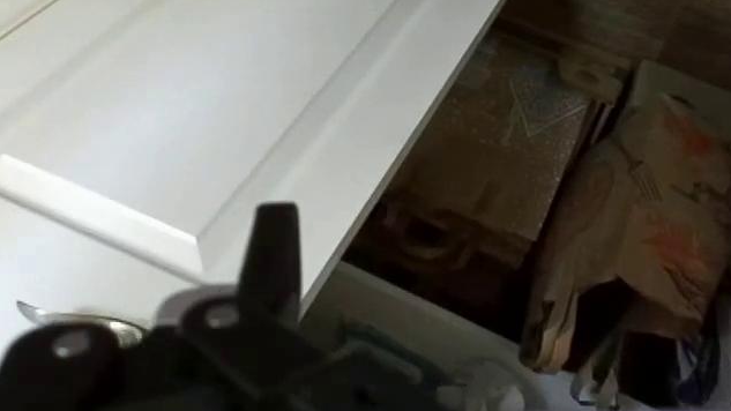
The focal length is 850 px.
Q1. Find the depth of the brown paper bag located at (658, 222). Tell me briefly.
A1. Roughly 1.10 m.

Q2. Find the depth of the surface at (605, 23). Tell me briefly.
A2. Roughly 1.36 m.

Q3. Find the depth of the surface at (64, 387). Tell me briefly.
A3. Roughly 0.10 m.

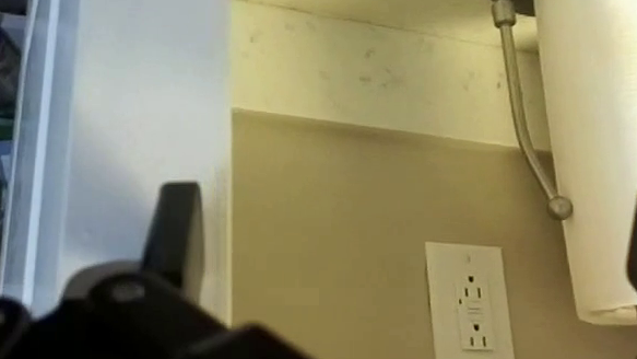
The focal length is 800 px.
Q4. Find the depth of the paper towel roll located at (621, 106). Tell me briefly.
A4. Roughly 0.60 m.

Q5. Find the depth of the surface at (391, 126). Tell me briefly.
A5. Roughly 0.78 m.

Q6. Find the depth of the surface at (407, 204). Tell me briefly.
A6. Roughly 0.76 m.

